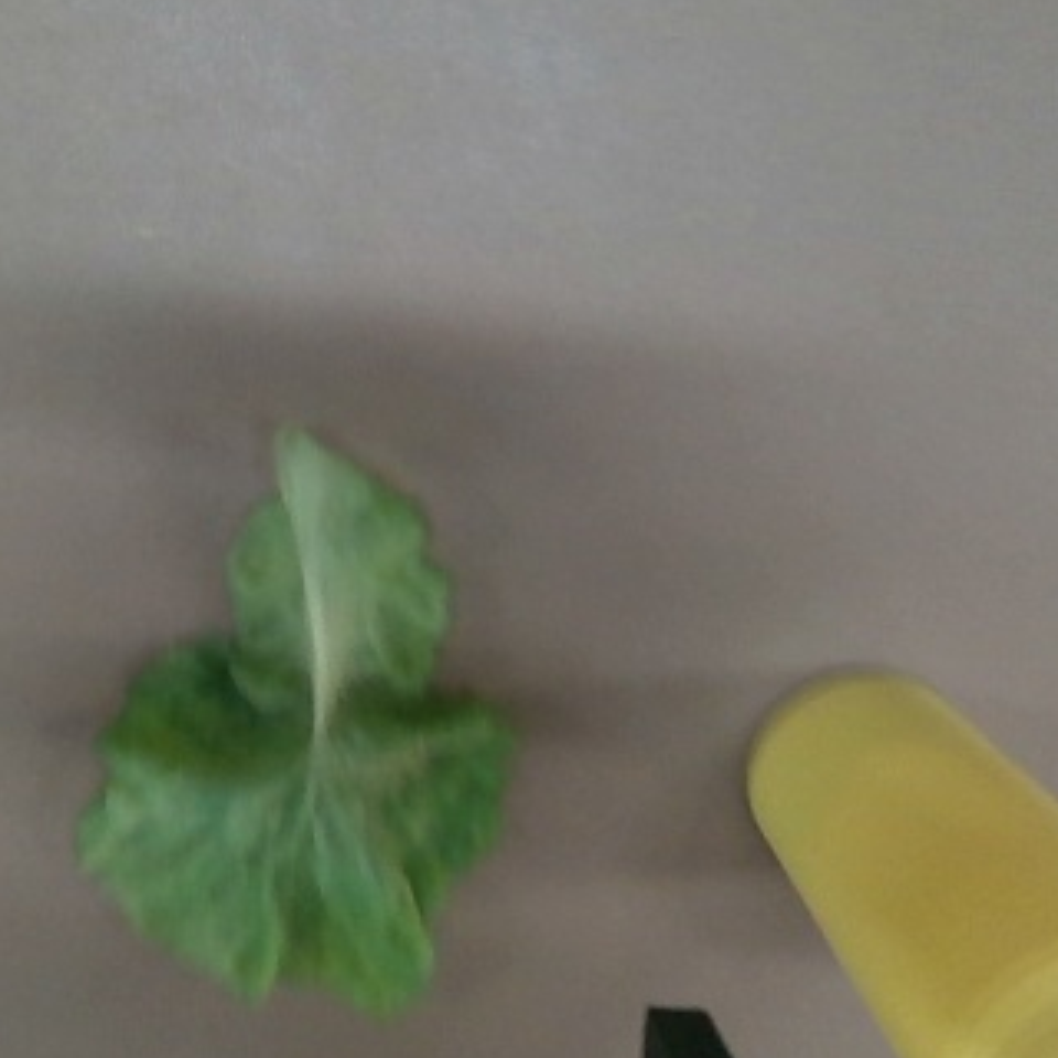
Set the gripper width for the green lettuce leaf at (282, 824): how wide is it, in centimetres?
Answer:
10.8
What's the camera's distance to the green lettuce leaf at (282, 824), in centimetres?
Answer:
36.0
